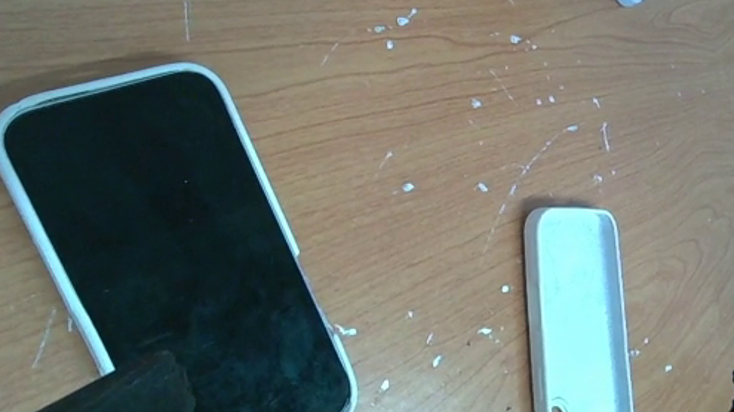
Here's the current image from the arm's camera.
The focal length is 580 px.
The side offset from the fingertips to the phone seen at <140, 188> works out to four inches to the left.
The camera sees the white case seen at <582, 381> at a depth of thirteen inches.
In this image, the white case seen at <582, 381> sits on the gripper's right.
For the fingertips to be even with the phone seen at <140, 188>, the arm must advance four inches.
